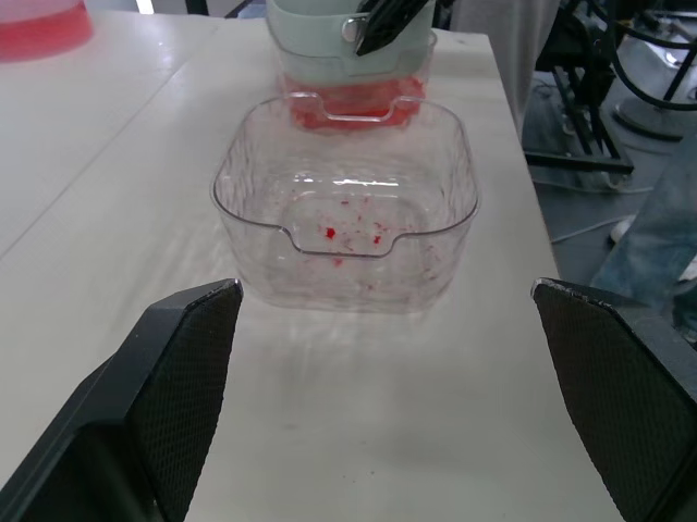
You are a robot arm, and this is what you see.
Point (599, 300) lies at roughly 0.077 metres from the camera.
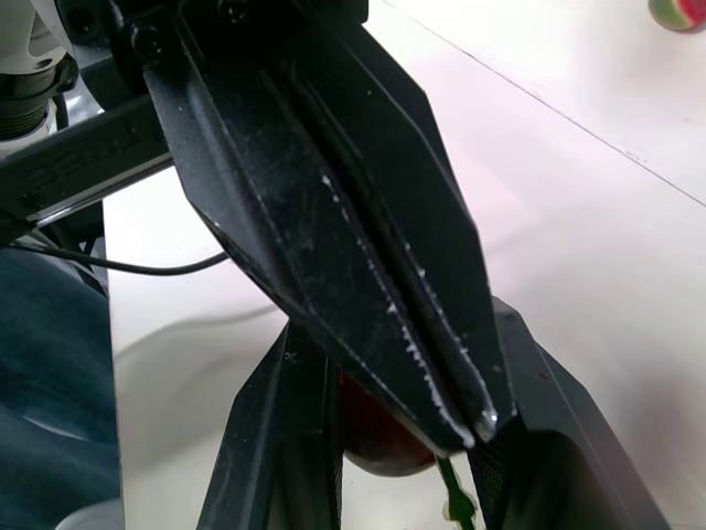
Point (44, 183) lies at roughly 0.104 metres from the camera.
